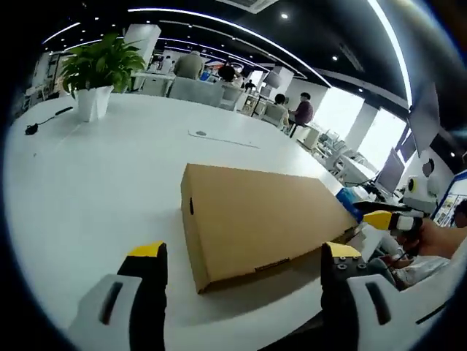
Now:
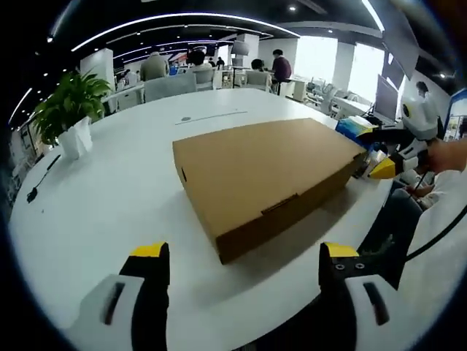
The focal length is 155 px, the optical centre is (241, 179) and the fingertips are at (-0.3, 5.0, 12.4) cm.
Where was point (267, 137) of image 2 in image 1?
[275, 190]
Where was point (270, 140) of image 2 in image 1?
[277, 194]
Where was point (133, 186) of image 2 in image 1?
[131, 182]
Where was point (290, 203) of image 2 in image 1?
[281, 265]
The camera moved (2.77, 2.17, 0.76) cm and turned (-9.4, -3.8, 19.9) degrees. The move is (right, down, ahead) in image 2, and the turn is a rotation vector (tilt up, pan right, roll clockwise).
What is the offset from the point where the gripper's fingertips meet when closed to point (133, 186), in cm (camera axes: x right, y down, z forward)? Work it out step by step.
Same point in image 1: (131, 182)
Lens distortion: too large to triangulate
Depth by eye ≈ 25.8 cm
Right of the camera ≈ -22.1 cm
Down from the camera ≈ 1.4 cm
From the fingertips = (right, down, depth) - fingertips = (-22.1, 1.4, 25.8) - (-0.3, 5.0, 12.4) = (-21.8, -3.6, 13.4) cm
Would the fingertips close on that exact spot? no
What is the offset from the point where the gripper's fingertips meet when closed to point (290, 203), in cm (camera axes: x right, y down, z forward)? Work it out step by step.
Same point in image 1: (281, 265)
Lens distortion: too large to triangulate
Depth by eye ≈ 13.9 cm
Right of the camera ≈ 4.6 cm
Down from the camera ≈ 2.3 cm
From the fingertips = (right, down, depth) - fingertips = (4.6, 2.3, 13.9) - (-0.3, 5.0, 12.4) = (4.9, -2.7, 1.5) cm
Would the fingertips close on that exact spot? no
